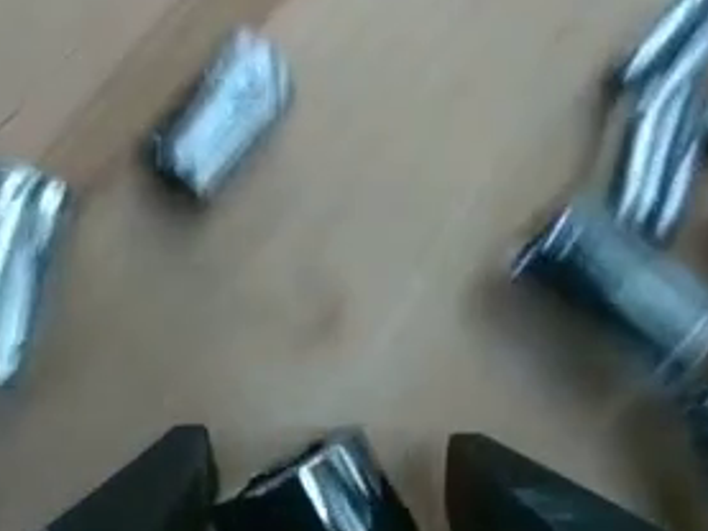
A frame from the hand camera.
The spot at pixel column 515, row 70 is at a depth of 0.105 meters.
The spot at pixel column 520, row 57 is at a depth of 0.105 meters.
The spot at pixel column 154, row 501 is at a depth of 0.078 meters.
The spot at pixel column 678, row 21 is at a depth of 0.113 meters.
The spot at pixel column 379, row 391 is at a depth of 0.093 meters.
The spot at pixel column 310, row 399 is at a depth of 0.091 meters.
